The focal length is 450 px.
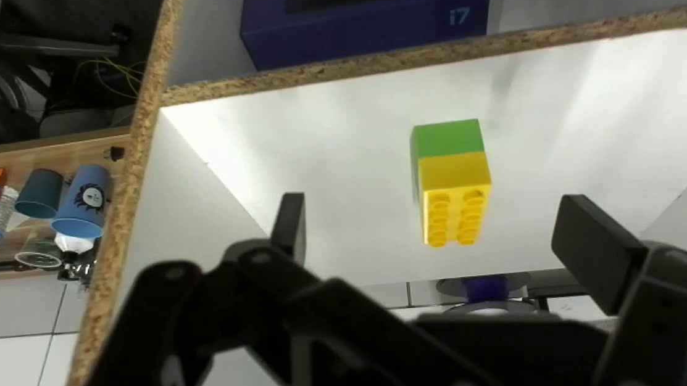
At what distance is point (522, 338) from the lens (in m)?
0.091

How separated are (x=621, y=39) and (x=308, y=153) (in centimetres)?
15.9

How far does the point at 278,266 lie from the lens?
110mm

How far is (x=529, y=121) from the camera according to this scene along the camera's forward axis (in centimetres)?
24.0

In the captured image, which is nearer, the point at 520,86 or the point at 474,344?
the point at 474,344

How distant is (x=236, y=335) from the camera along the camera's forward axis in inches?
4.54

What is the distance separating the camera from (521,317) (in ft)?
0.323

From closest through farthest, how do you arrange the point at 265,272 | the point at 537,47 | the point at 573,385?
the point at 573,385, the point at 265,272, the point at 537,47

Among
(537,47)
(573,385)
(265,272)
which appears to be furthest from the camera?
(537,47)

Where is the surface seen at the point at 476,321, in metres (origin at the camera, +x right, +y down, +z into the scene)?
(0.028, 0.027, 0.096)

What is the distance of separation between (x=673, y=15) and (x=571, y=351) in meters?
0.178

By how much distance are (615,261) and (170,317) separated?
115 mm

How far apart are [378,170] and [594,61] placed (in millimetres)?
124

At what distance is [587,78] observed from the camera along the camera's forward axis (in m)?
0.213

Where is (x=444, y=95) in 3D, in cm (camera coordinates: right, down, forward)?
(4.9, -4.7, 22.0)

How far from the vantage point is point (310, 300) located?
9.1 centimetres

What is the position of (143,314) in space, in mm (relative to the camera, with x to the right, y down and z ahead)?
(-40, 25, 91)

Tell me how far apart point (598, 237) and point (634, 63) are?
11.9 cm

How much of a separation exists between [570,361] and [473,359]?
0.060 ft

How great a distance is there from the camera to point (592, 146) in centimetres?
25.9

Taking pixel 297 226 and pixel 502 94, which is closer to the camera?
pixel 297 226

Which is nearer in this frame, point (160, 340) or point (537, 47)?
point (160, 340)

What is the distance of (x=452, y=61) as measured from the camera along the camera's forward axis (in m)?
0.203
